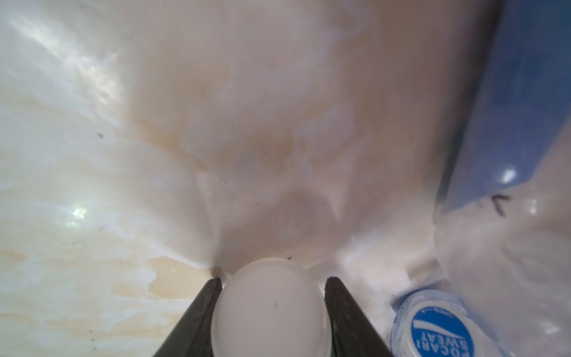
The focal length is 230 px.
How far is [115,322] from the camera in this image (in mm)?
104

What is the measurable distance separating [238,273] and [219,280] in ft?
0.056

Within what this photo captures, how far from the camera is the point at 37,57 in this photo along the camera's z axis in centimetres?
3.7

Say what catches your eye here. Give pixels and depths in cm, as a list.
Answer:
- blue Pocari Sweat cap [442, 340]: 12.0 cm

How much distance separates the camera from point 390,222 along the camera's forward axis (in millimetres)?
103

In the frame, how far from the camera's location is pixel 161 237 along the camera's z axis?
0.075 m

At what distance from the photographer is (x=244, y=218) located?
78mm

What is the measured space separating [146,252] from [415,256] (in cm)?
13.0

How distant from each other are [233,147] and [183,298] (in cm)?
8.0

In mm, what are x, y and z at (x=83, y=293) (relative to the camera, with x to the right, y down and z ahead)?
(-75, 40, 85)

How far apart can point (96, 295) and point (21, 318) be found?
0.029 meters

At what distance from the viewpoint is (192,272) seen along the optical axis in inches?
3.63

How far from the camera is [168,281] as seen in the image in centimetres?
9.3

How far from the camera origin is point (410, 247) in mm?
124

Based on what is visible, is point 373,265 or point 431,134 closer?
point 431,134

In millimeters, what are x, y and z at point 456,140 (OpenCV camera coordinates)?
(55, -12, 78)

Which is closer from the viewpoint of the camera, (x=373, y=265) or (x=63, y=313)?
(x=63, y=313)
